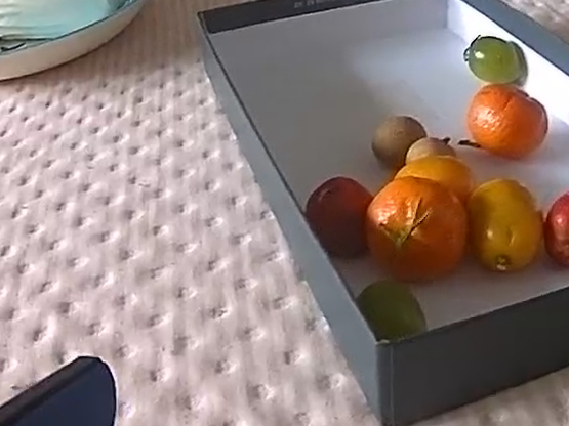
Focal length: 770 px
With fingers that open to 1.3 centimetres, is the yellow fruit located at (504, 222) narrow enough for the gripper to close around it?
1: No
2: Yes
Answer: 1: No
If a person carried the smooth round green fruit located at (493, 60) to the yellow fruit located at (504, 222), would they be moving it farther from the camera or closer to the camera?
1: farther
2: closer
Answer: 2: closer
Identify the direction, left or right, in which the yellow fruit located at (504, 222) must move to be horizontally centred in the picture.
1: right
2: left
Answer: 2: left
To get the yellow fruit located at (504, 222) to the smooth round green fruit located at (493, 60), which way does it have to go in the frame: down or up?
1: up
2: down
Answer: 1: up
